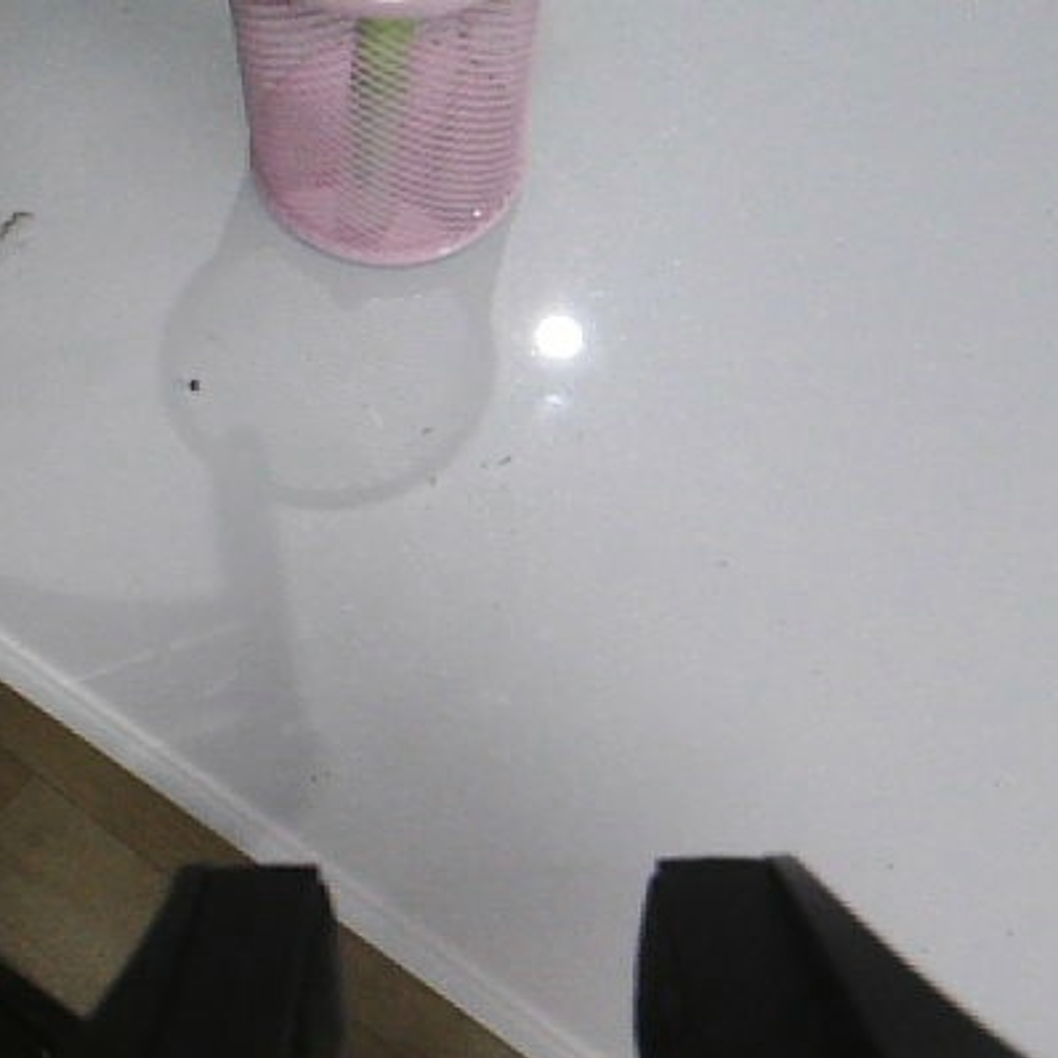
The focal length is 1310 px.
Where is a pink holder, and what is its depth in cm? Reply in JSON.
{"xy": [389, 105], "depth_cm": 31.8}
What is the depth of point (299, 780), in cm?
32.5
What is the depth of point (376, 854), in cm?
31.9
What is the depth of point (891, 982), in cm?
9.0
